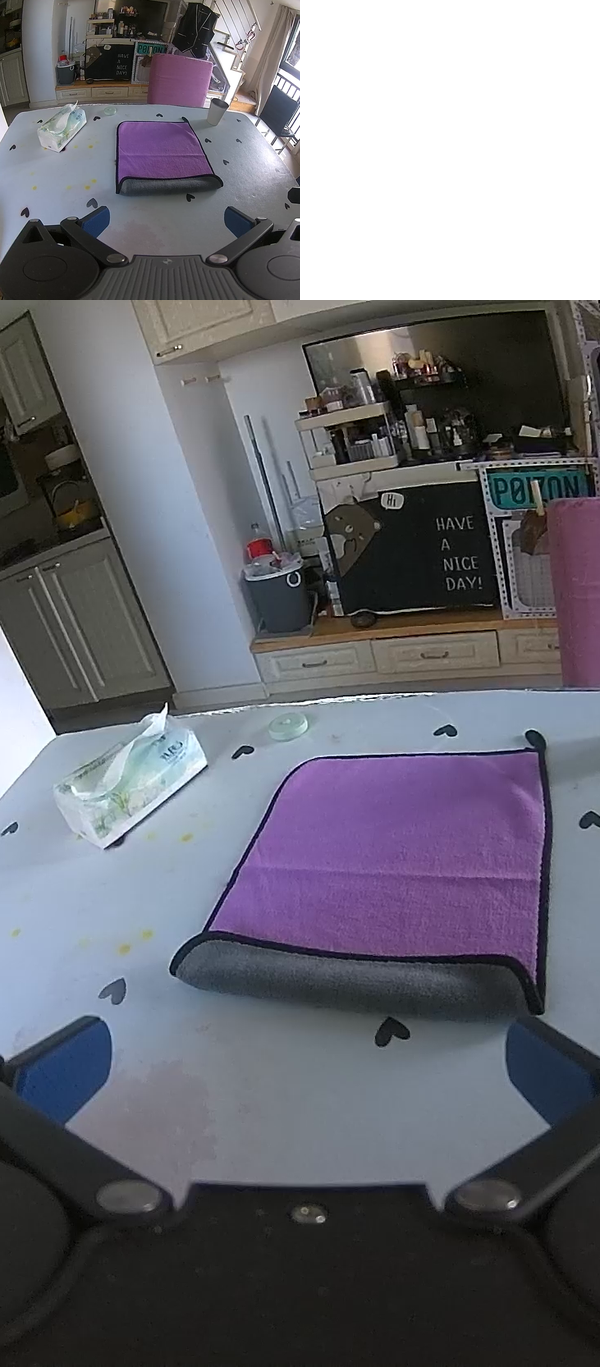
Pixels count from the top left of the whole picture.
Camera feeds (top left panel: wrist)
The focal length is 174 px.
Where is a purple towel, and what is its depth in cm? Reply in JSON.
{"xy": [160, 151], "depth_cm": 56.0}
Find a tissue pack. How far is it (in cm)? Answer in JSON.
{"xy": [61, 130], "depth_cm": 46.1}
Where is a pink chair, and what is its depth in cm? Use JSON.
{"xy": [178, 80], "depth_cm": 187.4}
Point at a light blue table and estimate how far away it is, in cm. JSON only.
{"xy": [51, 174], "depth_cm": 42.0}
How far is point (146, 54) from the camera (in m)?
1.751
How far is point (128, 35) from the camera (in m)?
1.608
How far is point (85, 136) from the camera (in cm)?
54.5
